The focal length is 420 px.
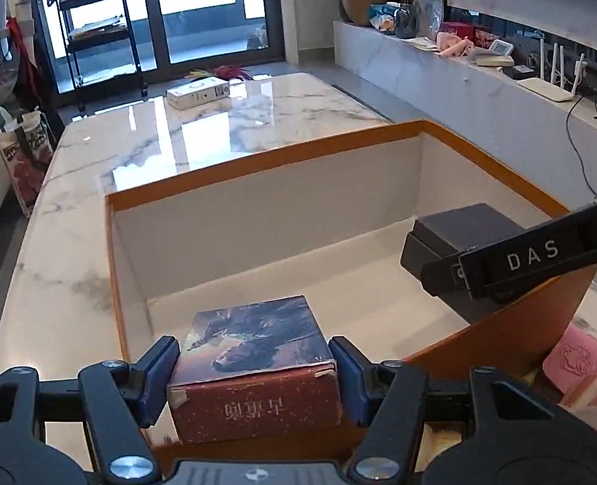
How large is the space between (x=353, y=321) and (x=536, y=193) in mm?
171

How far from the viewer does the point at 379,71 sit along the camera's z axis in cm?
209.8

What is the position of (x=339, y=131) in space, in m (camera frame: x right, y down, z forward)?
(0.067, -0.174, 0.644)

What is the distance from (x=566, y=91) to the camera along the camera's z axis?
112.8cm

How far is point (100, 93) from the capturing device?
226.9 cm

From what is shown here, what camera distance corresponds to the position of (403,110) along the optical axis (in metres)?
1.84

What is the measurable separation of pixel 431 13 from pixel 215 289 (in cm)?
199.6

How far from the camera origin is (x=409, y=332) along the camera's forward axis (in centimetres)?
30.2

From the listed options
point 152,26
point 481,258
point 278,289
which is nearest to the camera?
point 481,258

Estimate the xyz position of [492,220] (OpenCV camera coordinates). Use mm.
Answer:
(116, -13, 231)

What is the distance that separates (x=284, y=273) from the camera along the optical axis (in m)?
0.36

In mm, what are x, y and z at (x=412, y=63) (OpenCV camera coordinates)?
(540, -820, 1767)

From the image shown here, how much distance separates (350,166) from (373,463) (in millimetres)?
316

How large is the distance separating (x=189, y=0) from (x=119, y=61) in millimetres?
623

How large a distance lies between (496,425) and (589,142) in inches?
49.73

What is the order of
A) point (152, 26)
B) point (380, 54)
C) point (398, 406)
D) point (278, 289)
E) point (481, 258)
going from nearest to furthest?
point (398, 406) → point (481, 258) → point (278, 289) → point (380, 54) → point (152, 26)

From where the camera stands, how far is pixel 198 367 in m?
0.12

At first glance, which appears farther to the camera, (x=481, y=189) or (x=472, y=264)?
(x=481, y=189)

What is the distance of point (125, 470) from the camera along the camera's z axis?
0.06 metres

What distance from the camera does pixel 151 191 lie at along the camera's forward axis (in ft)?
0.99

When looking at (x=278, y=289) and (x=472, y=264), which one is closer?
(x=472, y=264)

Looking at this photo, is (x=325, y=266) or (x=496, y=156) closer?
(x=325, y=266)

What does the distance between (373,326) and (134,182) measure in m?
0.40
